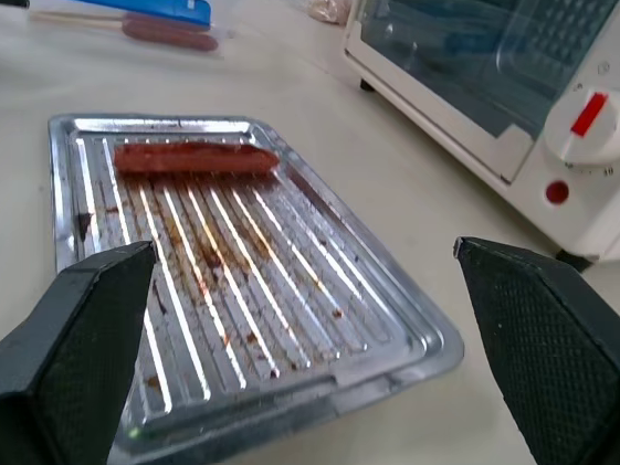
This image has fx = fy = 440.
(1) Is the distance from the camera to the spot at 330,19 greater than the distance to the spot at 77,277? Reply YES or NO.
Solution: YES
(2) Are the camera and the spot at 274,203 separated by more than 200 millimetres? Reply YES or NO.
Solution: YES
(3) Identify whichever of the spot at 119,279 and the spot at 171,225 lies farther from the camera. Answer in a sentence.
Solution: Comparing the spot at 119,279 with the spot at 171,225, the object at greater depth is the spot at 171,225.
(4) Check whether the distance from the camera to the spot at 93,220 exceeds 500 millimetres. Reply YES or NO.
Solution: NO
(5) How far away does the spot at 444,230 sit from the point where this was shot? Answer in mm. No need to be exact. Tell me briefly.
Solution: The depth at the spot at 444,230 is 292 millimetres.
(6) How far is the spot at 119,279 to the spot at 330,19? Answer in mm. No need to be exact. Answer in a sentence.
Solution: The Euclidean distance from the spot at 119,279 to the spot at 330,19 measures 804 millimetres.
(7) What's the spatial distance between the spot at 171,225 and the spot at 274,203? Answer in mm. No need to be exact. Answer in a sentence.
Solution: Between the spot at 171,225 and the spot at 274,203, the distance is 63 millimetres.
(8) If you measured straight from the spot at 444,230 to the spot at 77,277 with a ruler, what would you get? Answer in mm. No need to be exact. Answer in a sentence.
Solution: The straight-line distance between the spot at 444,230 and the spot at 77,277 is 256 millimetres.
